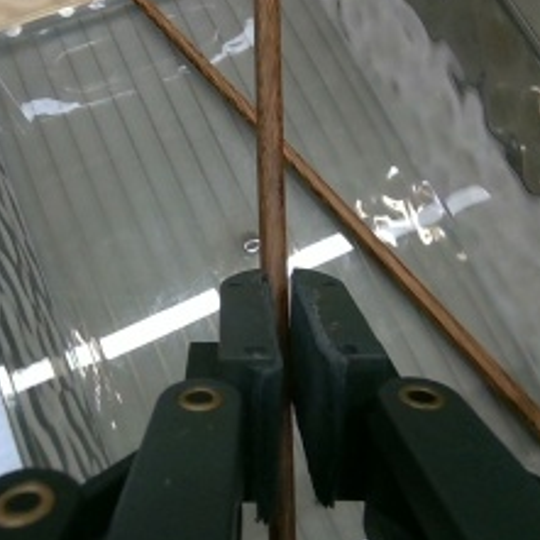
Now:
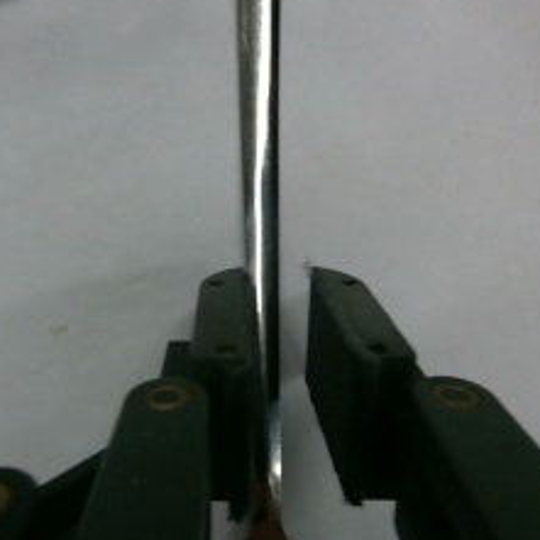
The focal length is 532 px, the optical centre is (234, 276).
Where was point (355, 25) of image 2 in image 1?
out of view
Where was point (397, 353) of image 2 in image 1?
on the gripper
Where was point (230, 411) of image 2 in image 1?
on the gripper
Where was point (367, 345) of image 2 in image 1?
on the gripper
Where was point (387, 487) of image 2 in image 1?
on the gripper
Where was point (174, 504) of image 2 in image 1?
on the gripper
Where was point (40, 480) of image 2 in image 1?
on the gripper
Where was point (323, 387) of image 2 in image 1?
on the gripper
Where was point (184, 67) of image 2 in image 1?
out of view
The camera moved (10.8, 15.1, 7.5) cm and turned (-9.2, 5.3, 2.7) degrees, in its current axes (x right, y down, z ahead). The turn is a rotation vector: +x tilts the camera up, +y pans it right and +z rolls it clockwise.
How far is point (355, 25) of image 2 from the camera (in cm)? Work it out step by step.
Same point in image 1: out of view, so can't triangulate
Depth ≈ 12.3 cm
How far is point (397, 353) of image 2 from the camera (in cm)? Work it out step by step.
Same point in image 1: it moves with the camera, so can't triangulate
Depth ≈ 7.1 cm
